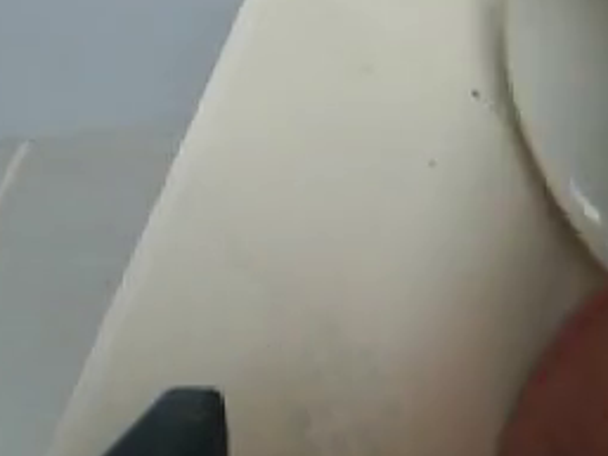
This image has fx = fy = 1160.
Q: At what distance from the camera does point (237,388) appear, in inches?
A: 11.3
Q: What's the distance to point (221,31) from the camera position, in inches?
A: 20.0
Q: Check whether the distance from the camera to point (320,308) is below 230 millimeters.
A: No.
